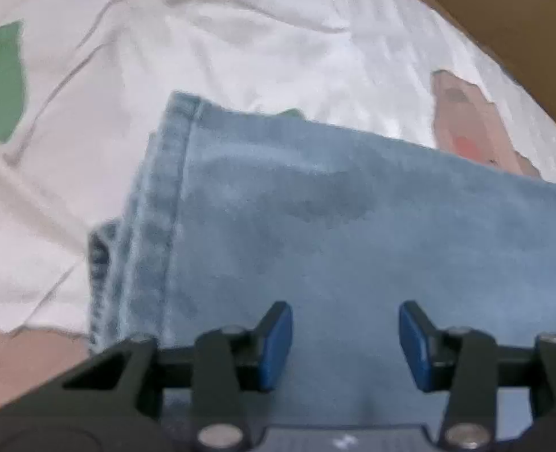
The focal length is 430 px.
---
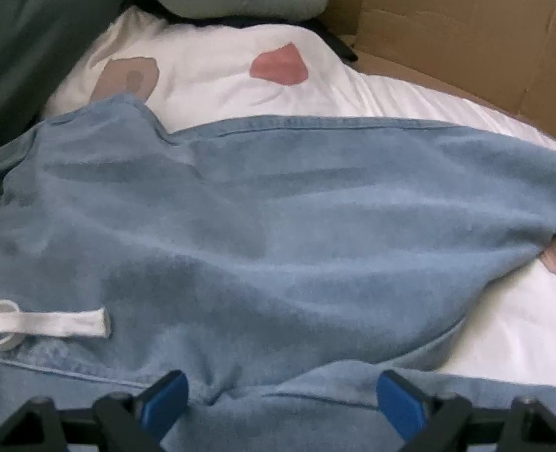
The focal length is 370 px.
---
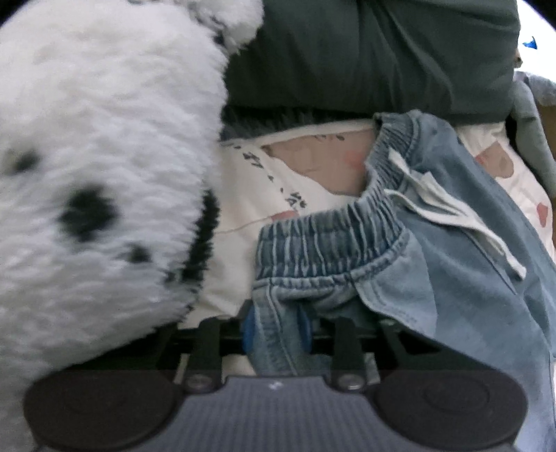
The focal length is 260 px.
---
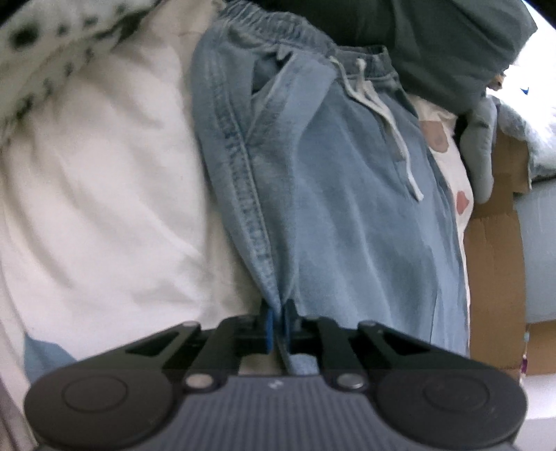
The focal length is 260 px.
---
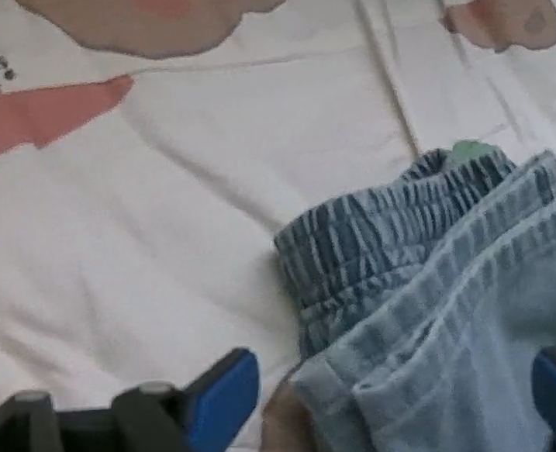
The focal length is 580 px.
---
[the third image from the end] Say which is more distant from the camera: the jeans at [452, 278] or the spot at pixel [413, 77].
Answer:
spot at pixel [413, 77]
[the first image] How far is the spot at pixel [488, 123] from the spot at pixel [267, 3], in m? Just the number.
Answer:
0.255
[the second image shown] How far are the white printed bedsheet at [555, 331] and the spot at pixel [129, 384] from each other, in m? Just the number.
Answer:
0.307
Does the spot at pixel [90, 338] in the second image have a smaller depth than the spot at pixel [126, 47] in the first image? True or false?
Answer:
True
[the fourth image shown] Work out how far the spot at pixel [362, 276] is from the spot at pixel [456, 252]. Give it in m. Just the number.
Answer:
0.394
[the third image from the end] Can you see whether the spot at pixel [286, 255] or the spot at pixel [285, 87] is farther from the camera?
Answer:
spot at pixel [285, 87]
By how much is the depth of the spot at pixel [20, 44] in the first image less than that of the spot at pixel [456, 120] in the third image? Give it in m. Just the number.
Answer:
0.150
